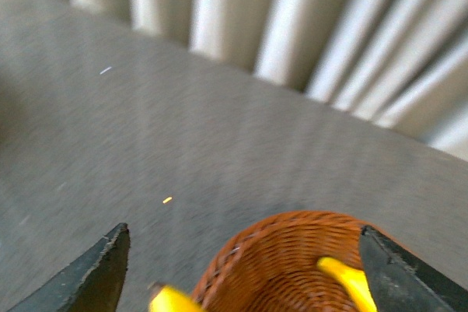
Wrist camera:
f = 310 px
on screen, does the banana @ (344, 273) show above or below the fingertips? Below
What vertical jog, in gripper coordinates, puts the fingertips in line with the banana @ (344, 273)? Down 15.4 centimeters
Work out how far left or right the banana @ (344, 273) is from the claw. Right 10.4 centimeters
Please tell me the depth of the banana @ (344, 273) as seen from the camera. Approx. 27.6 centimeters
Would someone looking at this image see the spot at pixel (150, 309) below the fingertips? Yes
